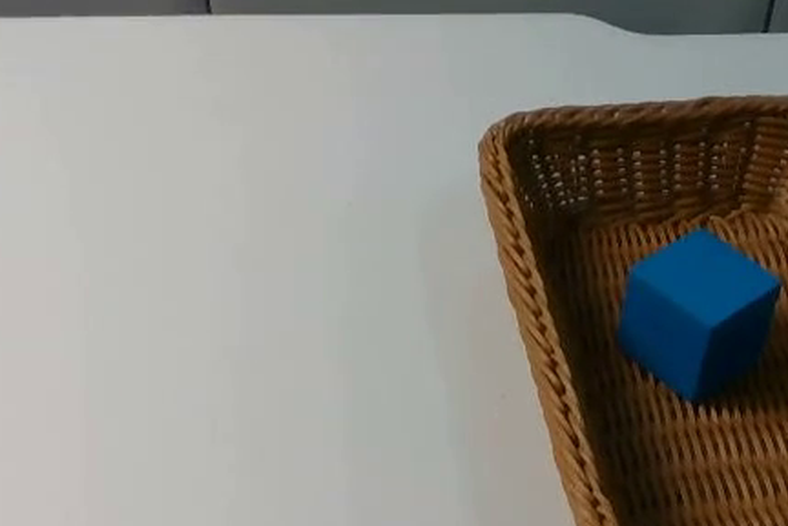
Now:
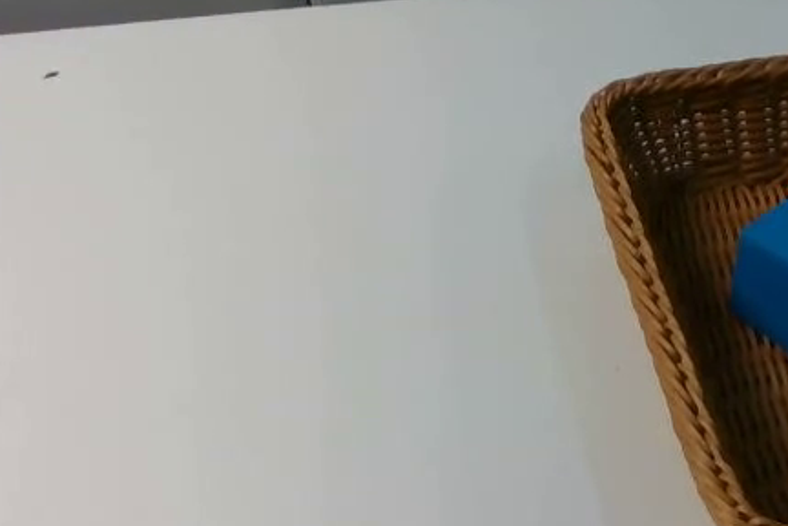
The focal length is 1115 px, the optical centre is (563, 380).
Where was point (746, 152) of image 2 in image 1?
[640, 192]
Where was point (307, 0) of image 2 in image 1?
[208, 8]
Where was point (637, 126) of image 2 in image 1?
[534, 159]
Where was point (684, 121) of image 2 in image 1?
[582, 157]
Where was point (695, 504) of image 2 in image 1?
out of view
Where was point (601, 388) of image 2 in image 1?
[485, 416]
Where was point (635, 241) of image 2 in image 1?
[526, 272]
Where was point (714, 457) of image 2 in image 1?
[592, 489]
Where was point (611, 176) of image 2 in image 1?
[506, 206]
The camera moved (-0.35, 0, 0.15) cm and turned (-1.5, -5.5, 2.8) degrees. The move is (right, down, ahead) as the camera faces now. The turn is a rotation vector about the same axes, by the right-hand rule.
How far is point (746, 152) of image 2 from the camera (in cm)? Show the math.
Same point in image 1: (640, 192)
Lens distortion: small
With the camera's turn undone = (640, 192) rotated by (1.5, 5.5, -2.8) degrees = (739, 153)
Shift in x = 739 - 746 = -7 px, too small to triangulate
Depth by eye ≈ 60.3 cm
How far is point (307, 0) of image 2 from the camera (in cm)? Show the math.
Same point in image 1: (208, 8)
Lens distortion: small
With the camera's turn undone = (208, 8) rotated by (1.5, 5.5, -2.8) degrees = (302, 0)
Shift in x = 302 - 307 = -5 px, too small to triangulate
Depth by eye ≈ 81.9 cm
